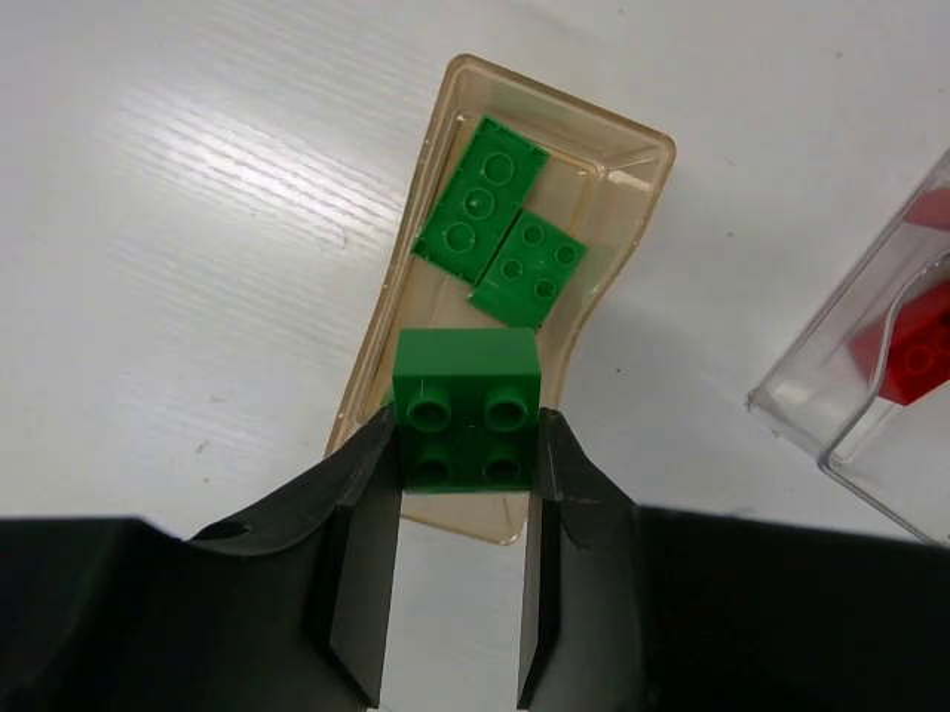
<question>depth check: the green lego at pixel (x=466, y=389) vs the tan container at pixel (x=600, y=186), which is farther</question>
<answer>The tan container</answer>
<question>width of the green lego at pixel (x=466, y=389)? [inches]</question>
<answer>1.3 inches</answer>
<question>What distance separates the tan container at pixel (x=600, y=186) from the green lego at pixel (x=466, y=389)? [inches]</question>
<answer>6.3 inches</answer>
